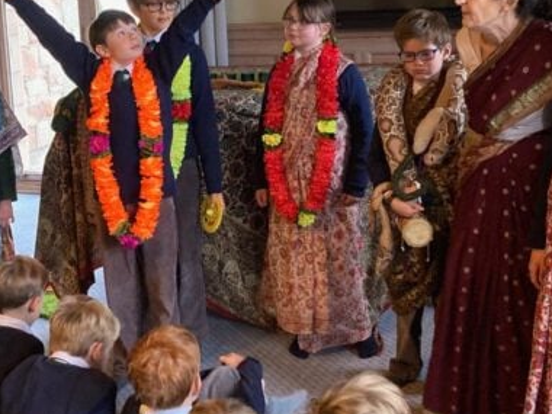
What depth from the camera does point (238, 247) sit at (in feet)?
13.3

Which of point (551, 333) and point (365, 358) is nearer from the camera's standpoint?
point (551, 333)

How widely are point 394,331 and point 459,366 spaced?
3.51 ft

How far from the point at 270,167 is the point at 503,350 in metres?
1.17

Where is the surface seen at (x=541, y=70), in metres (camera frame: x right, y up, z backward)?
(0.76, 0.40, -2.78)

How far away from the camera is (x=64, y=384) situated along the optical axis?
242cm

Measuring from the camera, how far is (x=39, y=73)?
7449 millimetres

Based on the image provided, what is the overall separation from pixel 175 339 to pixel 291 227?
1544mm

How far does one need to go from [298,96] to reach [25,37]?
14.4ft

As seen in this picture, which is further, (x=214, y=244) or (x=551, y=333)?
(x=214, y=244)

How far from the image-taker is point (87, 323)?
8.02ft

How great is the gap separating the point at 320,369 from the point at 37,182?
159 inches

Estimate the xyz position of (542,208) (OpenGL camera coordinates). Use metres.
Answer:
(0.75, 0.00, -2.76)

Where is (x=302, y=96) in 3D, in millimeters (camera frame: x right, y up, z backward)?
(102, 428, -3624)

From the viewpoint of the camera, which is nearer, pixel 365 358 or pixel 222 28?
pixel 365 358

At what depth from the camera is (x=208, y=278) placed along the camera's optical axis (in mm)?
4115

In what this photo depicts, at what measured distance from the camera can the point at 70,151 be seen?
12.2ft

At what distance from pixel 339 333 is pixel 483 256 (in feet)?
3.27

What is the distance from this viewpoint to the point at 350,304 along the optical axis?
12.4 feet

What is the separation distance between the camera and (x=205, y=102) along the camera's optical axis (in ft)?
11.6

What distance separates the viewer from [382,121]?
3269 millimetres

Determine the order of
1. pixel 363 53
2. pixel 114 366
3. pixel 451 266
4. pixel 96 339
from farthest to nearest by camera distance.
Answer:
1. pixel 363 53
2. pixel 114 366
3. pixel 451 266
4. pixel 96 339

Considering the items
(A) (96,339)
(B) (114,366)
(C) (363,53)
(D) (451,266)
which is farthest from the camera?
(C) (363,53)
